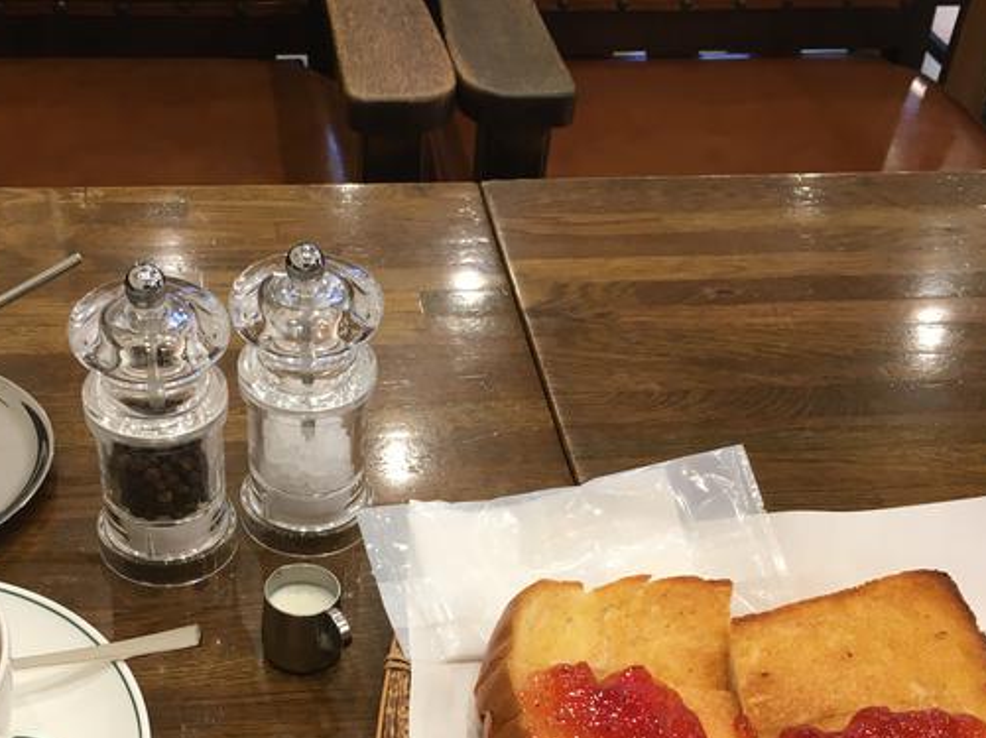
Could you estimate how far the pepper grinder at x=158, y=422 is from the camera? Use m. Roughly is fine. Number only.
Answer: 0.62
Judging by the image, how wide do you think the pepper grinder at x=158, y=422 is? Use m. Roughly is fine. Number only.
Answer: 0.04
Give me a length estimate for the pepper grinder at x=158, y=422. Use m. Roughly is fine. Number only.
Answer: 0.10
